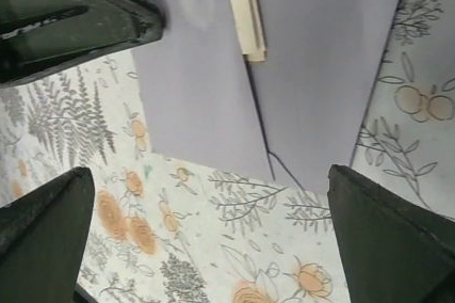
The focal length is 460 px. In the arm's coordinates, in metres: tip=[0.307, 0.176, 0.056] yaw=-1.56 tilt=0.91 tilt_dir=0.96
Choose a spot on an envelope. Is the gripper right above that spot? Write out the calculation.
Envelope: at (259, 121)
Spot straight below the gripper: (309, 129)
Error right in the image ≈ -0.026 m
Error up in the image ≈ -0.004 m
Image right, in the arm's axes = (cos(yaw), sin(yaw)) = (cos(-1.56), sin(-1.56)) = (0.011, -1.000)
Image up, in the arm's axes = (-sin(yaw), cos(yaw)) = (1.000, 0.011)
Move = error right × image right + error up × image up = -0.026 × (0.011, -1.000) + (-0.004) × (1.000, 0.011) = (-0.004, 0.026) m
New position = tip + move = (0.307, 0.176) + (-0.004, 0.026) = (0.303, 0.202) m
Length of the move = √((-0.004)² + 0.026²) = 0.026 m
Lined up (within 0.02 m)? 0.026 ≥ 0.02, so no
